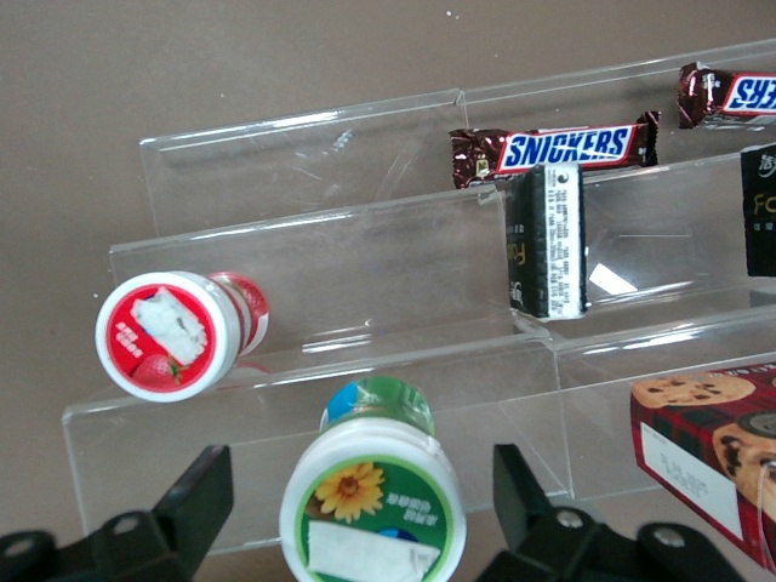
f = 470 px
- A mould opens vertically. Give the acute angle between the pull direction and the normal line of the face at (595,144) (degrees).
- ~3°.
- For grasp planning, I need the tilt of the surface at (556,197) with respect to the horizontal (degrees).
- ~1°.
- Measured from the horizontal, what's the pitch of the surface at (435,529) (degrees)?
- ~2°.
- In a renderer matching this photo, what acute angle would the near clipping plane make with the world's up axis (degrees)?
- ~87°.
